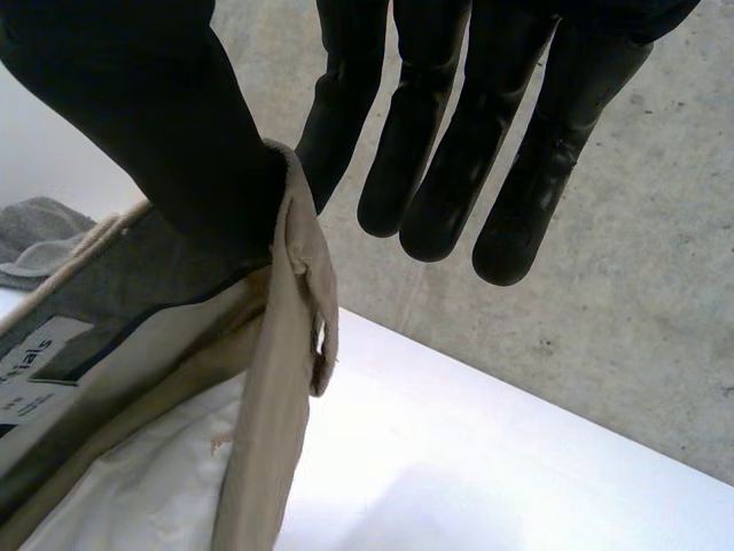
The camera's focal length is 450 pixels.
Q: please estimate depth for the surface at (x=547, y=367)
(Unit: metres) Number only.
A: 0.621
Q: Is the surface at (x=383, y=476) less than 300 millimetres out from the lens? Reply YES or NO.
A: NO.
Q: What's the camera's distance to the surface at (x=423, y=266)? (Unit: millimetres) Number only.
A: 696
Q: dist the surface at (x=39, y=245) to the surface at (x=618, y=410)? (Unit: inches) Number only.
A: 29.2
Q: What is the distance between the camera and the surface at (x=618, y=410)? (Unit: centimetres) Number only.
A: 58.3
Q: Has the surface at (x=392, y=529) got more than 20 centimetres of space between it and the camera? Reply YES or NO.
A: YES.
